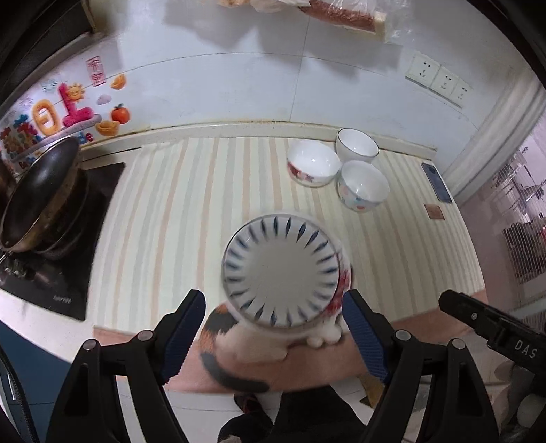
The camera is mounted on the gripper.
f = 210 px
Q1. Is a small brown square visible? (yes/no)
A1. Yes

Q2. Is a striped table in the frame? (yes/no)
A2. Yes

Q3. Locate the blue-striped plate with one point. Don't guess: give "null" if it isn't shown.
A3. [283, 272]

